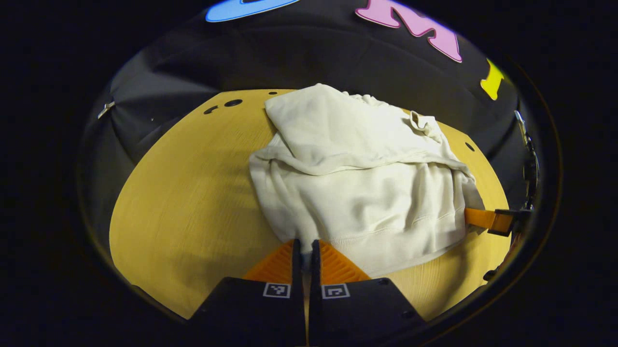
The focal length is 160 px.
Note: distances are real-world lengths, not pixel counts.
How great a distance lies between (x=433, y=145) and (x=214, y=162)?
389 millimetres

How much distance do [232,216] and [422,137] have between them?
357 millimetres

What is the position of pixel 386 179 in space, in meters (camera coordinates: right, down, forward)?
(0.098, 0.003, 0.176)

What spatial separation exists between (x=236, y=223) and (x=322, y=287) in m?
0.12

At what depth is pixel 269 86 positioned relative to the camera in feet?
1.31

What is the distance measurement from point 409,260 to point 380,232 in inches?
2.00

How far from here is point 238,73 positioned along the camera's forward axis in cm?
33.8

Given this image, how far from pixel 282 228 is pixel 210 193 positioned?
0.11m

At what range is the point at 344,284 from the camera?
0.202 feet

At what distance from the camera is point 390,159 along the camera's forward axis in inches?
7.49

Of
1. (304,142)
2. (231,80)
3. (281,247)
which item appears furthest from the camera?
(231,80)

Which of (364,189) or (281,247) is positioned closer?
(281,247)

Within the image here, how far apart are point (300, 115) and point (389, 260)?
0.26 m

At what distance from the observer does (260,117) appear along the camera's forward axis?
285 millimetres

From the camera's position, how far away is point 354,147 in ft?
0.66

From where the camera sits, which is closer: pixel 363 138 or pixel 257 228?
pixel 257 228

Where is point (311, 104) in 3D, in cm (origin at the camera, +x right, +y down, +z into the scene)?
(0.5, -14.5, 24.2)

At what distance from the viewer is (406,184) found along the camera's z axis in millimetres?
174

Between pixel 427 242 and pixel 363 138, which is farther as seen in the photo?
pixel 363 138

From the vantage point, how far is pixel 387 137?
21.9 cm

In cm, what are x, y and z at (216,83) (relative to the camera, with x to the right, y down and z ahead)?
(-31.7, -36.6, 36.5)

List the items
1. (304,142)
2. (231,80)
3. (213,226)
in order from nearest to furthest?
(213,226), (304,142), (231,80)

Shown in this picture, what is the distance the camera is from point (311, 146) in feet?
0.64
